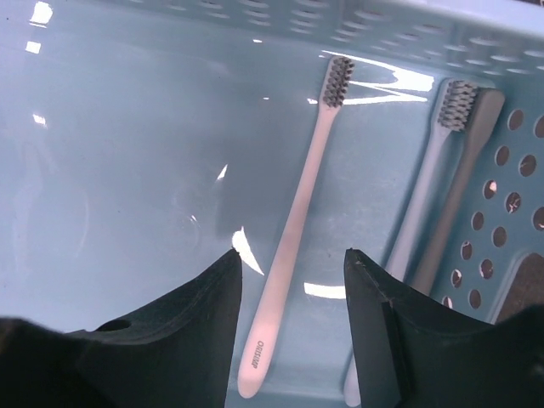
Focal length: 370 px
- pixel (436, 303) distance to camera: 84 mm
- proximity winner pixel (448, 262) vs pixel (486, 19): pixel (486, 19)
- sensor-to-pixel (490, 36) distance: 84 mm
